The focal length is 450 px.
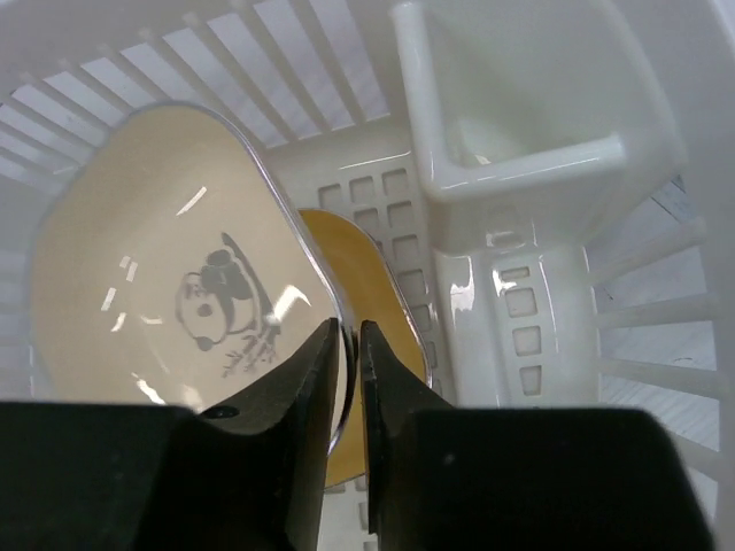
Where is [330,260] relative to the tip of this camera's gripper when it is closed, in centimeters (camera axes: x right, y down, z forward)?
(-1.3, -2.8, 8.1)

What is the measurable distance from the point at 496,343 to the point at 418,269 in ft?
0.218

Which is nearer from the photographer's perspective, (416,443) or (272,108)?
(416,443)

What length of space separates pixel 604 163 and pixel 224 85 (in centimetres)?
17.8

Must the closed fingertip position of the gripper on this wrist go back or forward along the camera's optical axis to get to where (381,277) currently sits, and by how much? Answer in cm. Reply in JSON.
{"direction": "forward", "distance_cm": 7.3}

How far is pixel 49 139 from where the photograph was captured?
0.814 feet

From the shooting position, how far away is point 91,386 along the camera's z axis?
0.656 feet

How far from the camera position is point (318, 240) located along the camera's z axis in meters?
0.233

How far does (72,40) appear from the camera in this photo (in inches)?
7.37

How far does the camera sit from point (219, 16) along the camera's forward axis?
0.604 feet

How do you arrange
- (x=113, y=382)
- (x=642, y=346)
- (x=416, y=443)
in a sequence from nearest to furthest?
(x=416, y=443)
(x=113, y=382)
(x=642, y=346)

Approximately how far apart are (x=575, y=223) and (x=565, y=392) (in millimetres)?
92

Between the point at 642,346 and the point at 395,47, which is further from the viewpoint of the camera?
the point at 642,346

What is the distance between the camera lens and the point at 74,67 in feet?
0.659

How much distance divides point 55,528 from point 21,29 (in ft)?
0.740

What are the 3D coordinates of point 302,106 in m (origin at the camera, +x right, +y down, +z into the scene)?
(-0.036, -0.096, 0.245)

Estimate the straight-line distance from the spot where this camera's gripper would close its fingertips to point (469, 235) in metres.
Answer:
0.095

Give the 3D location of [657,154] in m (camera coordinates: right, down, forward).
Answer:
(0.091, -0.040, 0.139)

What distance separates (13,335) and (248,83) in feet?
0.784

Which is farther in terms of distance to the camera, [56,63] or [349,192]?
[349,192]

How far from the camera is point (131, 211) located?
0.670 feet

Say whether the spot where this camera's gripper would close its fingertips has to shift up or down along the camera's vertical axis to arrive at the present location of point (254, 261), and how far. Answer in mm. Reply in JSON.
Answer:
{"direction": "up", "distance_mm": 25}

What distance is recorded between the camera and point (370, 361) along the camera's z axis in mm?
108

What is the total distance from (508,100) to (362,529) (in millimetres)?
247

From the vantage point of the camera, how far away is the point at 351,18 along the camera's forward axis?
0.194 metres

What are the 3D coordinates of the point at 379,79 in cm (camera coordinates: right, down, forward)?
(0.6, -10.5, 23.3)

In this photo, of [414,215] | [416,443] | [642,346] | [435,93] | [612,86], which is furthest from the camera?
[414,215]
